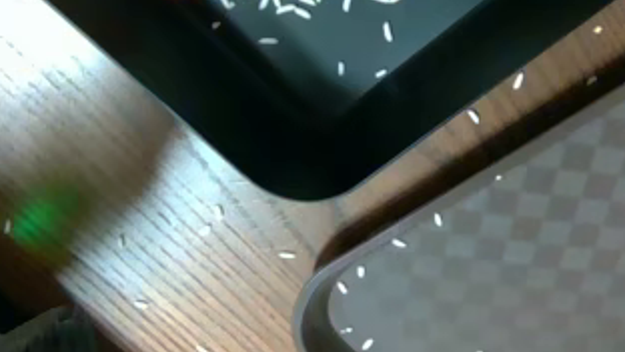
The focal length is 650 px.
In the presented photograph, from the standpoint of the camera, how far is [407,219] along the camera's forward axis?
0.266 m

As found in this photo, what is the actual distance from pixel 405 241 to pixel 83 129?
0.443 feet

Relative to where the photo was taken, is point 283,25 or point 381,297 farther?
point 381,297

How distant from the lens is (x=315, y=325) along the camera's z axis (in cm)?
30.0

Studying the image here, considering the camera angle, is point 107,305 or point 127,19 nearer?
point 127,19

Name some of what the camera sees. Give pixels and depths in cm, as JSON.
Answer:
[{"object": "black tray", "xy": [357, 139], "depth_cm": 23.0}]

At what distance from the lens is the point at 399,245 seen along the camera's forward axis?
0.907ft

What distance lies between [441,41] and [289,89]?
0.058m

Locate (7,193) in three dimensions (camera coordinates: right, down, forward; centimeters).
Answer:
(-12.3, 0.6, 28.5)

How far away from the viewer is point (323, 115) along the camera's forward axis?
0.800ft

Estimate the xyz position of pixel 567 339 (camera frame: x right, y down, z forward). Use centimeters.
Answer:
(11.9, 7.6, 29.7)

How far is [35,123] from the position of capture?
264 millimetres

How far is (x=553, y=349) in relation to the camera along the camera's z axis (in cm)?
30.1

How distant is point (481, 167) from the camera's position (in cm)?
25.3

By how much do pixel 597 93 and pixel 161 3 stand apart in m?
0.160

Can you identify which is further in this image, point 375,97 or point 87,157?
point 87,157

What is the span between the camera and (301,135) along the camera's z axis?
0.243m

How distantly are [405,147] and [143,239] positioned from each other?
0.136m
